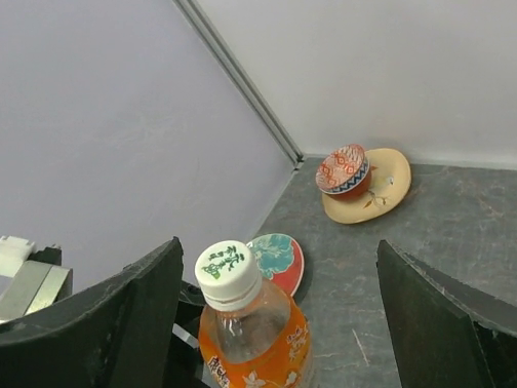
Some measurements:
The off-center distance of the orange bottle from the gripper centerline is 0.6 inches to the left.
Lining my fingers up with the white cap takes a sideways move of 1.0 inches to the left.
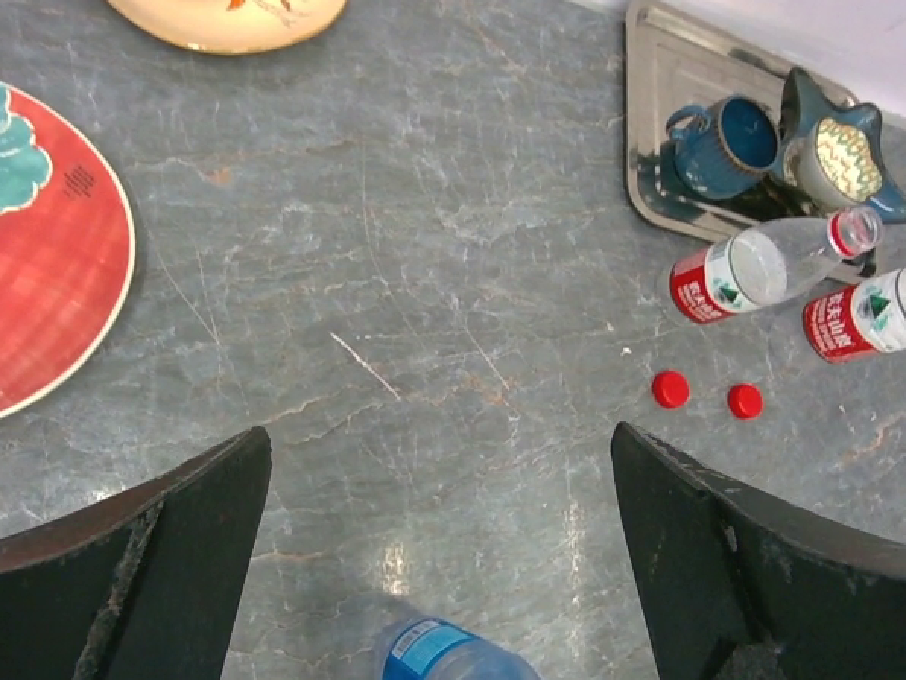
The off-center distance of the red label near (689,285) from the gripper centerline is 8.1 inches to the right.
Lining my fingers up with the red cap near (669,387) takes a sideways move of 7.6 inches to the right.
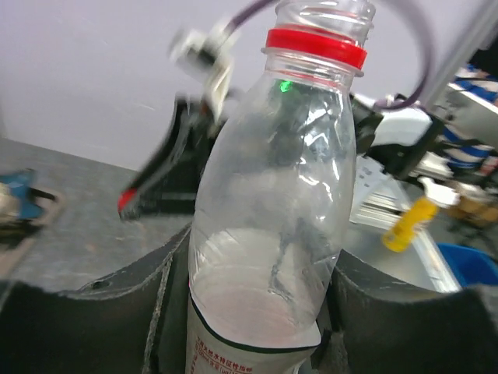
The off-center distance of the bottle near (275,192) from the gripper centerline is 0.3 inches to the right.
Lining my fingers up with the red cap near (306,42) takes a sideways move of 0.6 inches to the right.
